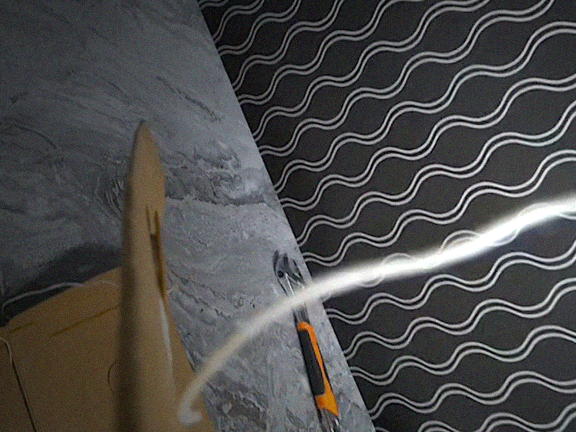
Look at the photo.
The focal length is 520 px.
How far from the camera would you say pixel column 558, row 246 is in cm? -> 67.6 centimetres
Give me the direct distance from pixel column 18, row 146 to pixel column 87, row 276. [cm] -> 11.1 centimetres
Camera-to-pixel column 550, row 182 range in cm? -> 67.5 centimetres
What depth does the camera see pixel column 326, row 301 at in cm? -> 79.0 centimetres
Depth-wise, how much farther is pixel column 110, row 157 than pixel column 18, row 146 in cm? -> 9.5 centimetres
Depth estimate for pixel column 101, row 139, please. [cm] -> 46.1 centimetres
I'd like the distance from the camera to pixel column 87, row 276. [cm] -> 38.8 centimetres
